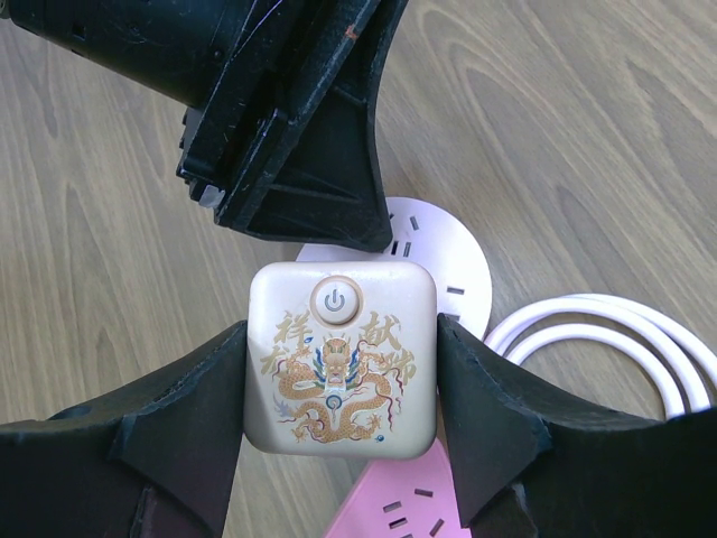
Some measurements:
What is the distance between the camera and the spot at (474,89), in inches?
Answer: 10.5 in from the camera.
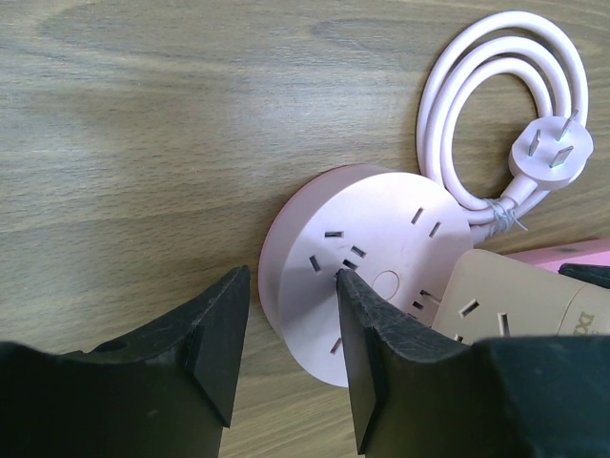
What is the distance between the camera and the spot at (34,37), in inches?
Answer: 4.7 in from the camera.
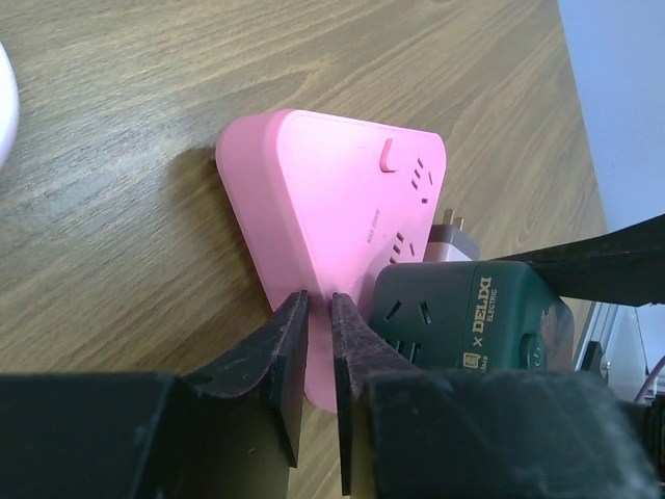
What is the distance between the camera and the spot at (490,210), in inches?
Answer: 12.9 in from the camera.
